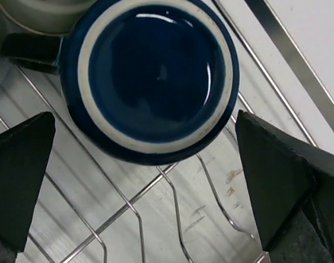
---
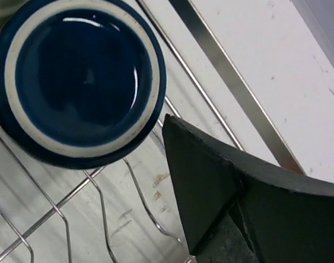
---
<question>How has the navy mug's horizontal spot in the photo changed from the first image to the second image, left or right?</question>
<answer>left</answer>
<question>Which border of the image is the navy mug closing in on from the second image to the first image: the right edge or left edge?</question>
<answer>right edge</answer>
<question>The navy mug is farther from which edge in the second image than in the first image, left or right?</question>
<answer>right</answer>
